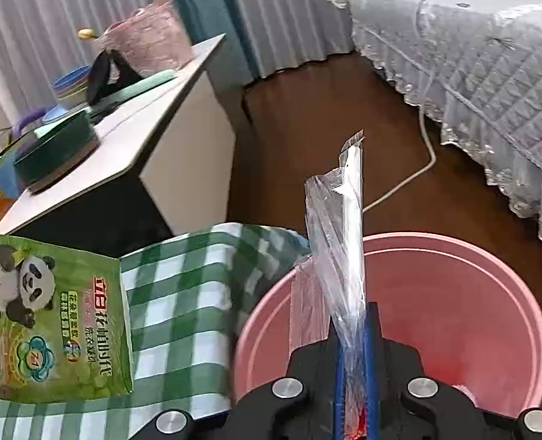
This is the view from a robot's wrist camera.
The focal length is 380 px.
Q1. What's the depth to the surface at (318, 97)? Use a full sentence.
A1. Relative to the camera, the surface at (318, 97) sits at a depth of 1.568 m.

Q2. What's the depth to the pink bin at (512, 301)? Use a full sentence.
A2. Relative to the camera, the pink bin at (512, 301) sits at a depth of 0.251 m.

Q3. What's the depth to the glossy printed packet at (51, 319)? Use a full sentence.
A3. Relative to the camera, the glossy printed packet at (51, 319) sits at a depth of 0.190 m.

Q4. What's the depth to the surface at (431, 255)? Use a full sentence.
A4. Relative to the camera, the surface at (431, 255) sits at a depth of 0.326 m.

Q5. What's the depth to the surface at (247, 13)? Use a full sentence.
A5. Relative to the camera, the surface at (247, 13) sits at a depth of 1.890 m.

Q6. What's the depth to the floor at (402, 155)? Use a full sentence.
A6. Relative to the camera, the floor at (402, 155) sits at a depth of 0.979 m.

